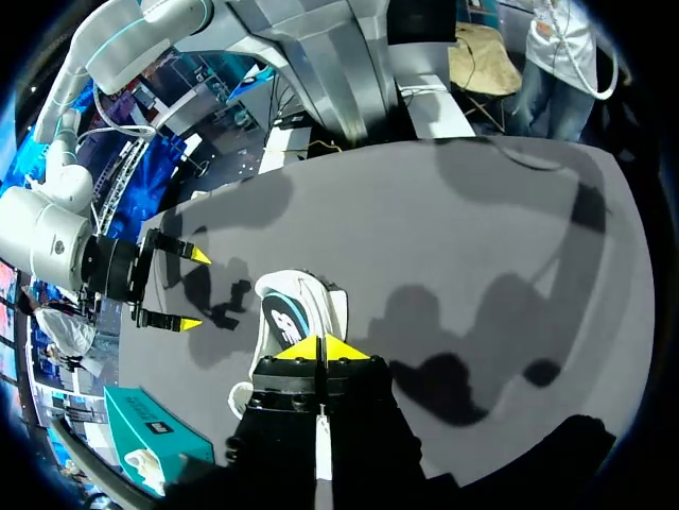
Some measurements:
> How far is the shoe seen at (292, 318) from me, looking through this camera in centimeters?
22.7 centimetres
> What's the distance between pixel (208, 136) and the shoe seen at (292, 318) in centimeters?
329.7 centimetres
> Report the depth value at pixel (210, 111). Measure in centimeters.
249.8 centimetres
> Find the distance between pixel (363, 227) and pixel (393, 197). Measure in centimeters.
7.1 centimetres
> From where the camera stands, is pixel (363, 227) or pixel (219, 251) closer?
Pixel (363, 227)
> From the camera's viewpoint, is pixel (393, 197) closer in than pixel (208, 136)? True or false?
True
